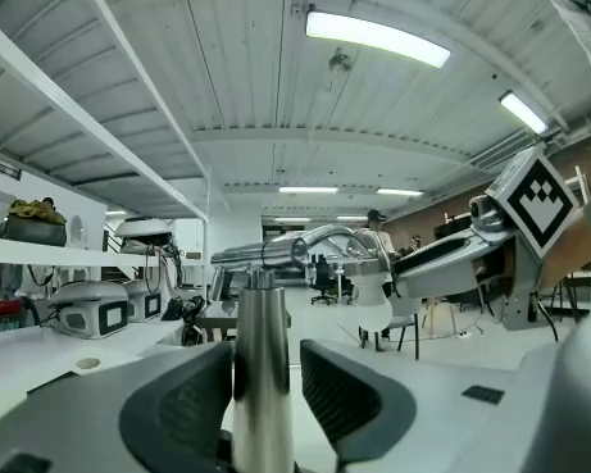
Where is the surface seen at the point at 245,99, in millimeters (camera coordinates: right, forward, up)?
(-522, 1918, 1590)

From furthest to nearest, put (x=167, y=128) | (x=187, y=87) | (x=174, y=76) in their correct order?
(x=187, y=87), (x=174, y=76), (x=167, y=128)

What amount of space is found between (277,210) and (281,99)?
2.89 metres

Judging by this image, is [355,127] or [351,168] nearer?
[355,127]

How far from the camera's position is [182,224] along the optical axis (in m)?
3.85

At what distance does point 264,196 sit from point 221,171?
1.25 meters

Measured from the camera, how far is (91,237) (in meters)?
2.19

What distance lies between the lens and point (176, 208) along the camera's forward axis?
1247 mm

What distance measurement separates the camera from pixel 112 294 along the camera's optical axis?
0.64 m

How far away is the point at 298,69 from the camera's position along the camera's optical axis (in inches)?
62.97

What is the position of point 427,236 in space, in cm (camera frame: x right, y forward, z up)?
(322.6, 439.6, 2.0)

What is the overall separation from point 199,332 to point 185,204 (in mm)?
1206

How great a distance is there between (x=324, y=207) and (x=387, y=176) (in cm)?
158.9

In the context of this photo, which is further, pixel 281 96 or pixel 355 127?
pixel 355 127

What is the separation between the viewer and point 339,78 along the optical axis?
1.73 m

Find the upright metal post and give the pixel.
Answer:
[263, 341]

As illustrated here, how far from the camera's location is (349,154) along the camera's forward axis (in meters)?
3.25

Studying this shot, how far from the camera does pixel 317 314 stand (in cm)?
343.5
